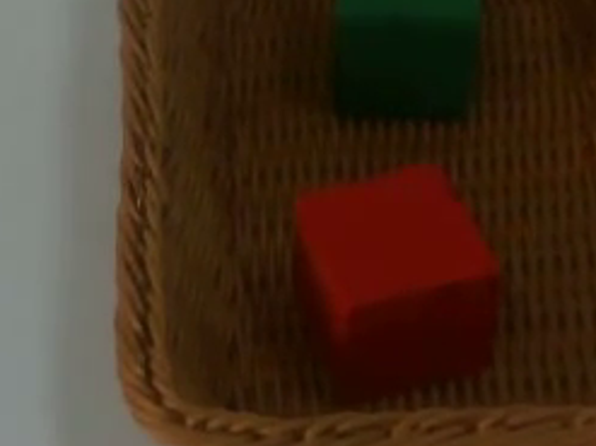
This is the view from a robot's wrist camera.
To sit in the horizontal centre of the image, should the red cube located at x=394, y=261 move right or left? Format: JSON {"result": "left"}
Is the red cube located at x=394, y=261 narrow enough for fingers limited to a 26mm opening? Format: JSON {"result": false}
